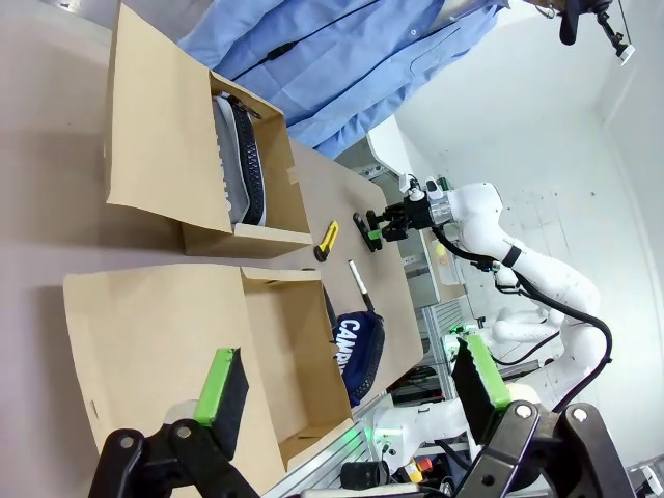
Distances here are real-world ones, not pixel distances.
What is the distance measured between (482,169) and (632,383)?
2389 mm

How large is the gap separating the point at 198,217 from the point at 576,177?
3.436 m

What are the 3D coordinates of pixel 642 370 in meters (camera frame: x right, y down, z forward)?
(2.633, 0.986, 2.286)

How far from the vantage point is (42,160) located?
29.9 centimetres

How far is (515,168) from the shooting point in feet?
10.175

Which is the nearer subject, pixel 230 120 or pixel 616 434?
pixel 230 120

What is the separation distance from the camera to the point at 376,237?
1001 millimetres

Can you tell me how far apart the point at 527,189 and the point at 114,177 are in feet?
11.214

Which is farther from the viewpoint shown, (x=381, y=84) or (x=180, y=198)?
(x=381, y=84)

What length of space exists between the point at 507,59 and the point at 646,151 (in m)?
1.426

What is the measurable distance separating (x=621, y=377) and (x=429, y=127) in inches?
108.53

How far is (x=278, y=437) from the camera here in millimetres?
492

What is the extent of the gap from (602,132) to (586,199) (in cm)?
71.1

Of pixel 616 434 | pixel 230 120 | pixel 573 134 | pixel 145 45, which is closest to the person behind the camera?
pixel 145 45

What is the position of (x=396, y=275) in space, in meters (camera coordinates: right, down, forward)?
(0.201, 0.065, 1.149)

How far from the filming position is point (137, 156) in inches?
10.85

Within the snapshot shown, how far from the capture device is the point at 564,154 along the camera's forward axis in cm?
288.7

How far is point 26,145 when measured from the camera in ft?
0.926

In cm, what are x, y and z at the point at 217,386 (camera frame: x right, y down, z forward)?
(-3.7, 4.3, 11.3)

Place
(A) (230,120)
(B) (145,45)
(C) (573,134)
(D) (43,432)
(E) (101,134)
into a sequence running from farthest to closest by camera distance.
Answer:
1. (C) (573,134)
2. (A) (230,120)
3. (E) (101,134)
4. (B) (145,45)
5. (D) (43,432)

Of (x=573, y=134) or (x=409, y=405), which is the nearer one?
(x=409, y=405)

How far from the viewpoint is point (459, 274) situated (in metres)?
2.363

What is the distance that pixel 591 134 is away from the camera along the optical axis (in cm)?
277.2
